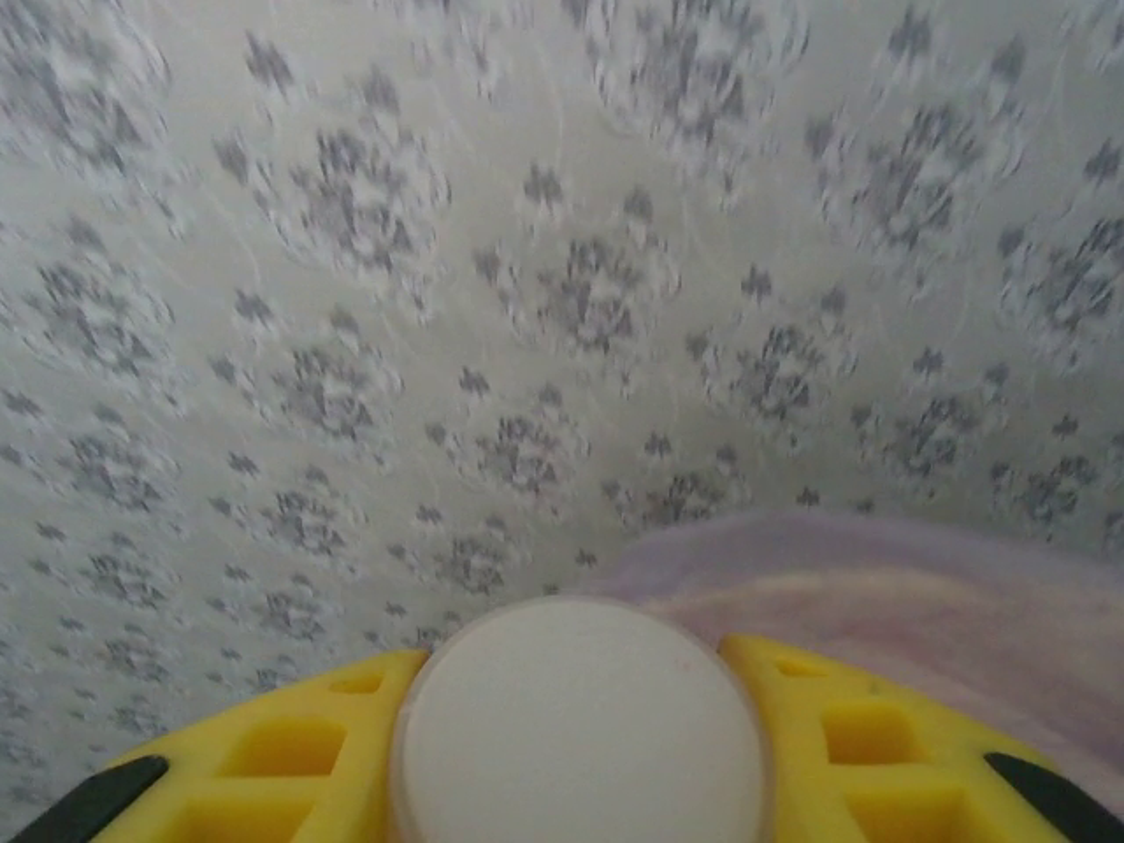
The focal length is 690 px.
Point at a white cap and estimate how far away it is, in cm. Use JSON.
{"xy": [568, 720], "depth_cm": 6.8}
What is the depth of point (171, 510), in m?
0.324
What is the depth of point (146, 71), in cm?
19.6
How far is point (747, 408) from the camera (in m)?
0.293
